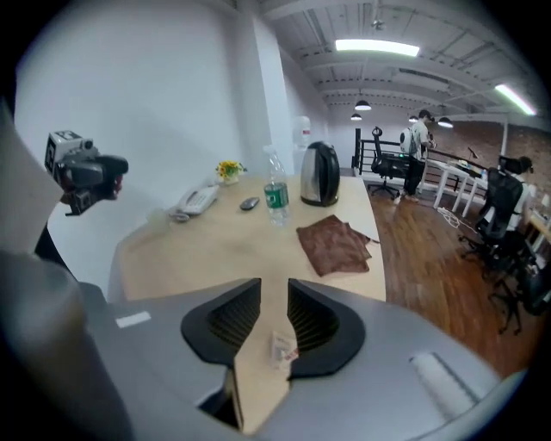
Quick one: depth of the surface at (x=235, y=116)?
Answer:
Looks like 97.7 cm.
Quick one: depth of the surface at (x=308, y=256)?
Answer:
Looks like 27.3 cm.
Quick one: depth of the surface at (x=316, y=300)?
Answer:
Looks like 7.0 cm.
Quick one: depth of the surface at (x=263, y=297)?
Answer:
Looks like 21.0 cm.
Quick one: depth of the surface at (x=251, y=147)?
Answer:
Looks like 120.2 cm.
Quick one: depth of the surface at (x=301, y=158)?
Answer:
Looks like 168.6 cm.
